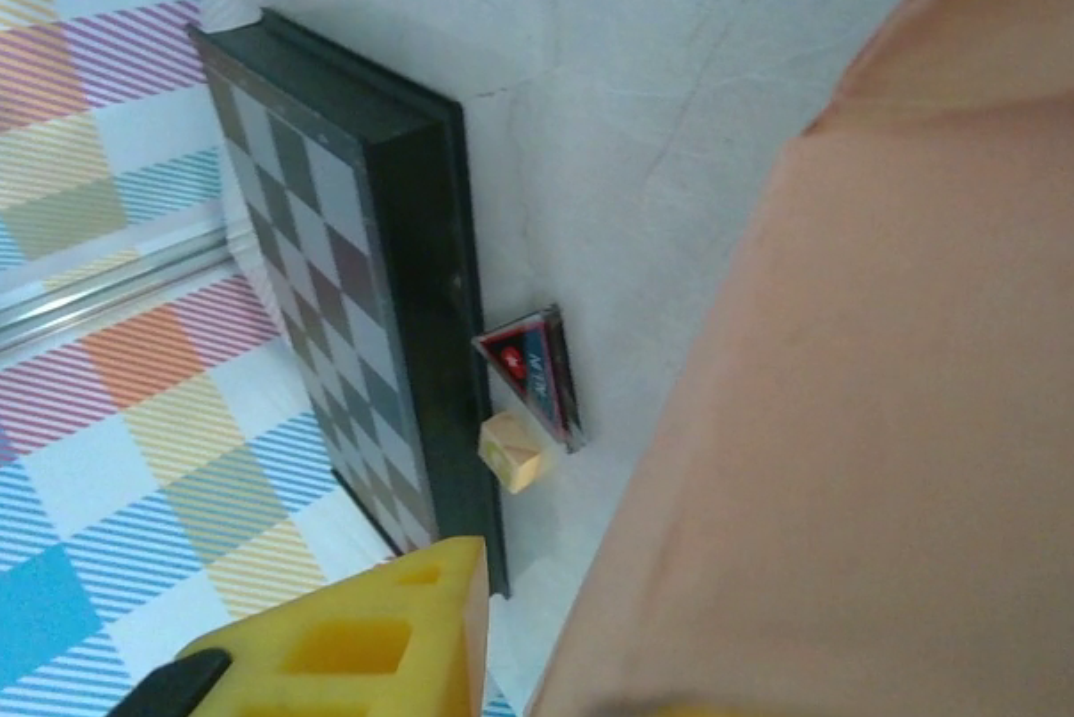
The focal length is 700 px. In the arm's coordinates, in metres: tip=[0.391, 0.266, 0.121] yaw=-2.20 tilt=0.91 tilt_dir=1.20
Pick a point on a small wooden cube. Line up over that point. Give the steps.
Small wooden cube: pixel (512, 451)
Spot straight below the gripper: (941, 279)
Error right in the image: about -0.142 m
Error up in the image: about -0.173 m
Image right, in the arm's axes = (cos(yaw), sin(yaw)) = (cos(-2.20), sin(-2.20)) = (-0.589, -0.808)
Image up, in the arm's axes = (-sin(yaw), cos(yaw)) = (0.808, -0.589)
Move = error right * image right + error up * image up = -0.142 * (-0.589, -0.808) + (-0.173) * (0.808, -0.589) = (-0.056, 0.217) m
Goal = tip + move = (0.391, 0.266) + (-0.056, 0.217) = (0.335, 0.483) m
Length of the move = sqrt((-0.056)^2 + 0.217^2) = 0.224 m
Already lined up (within 0.02 m)? 0.224 >= 0.02, so no
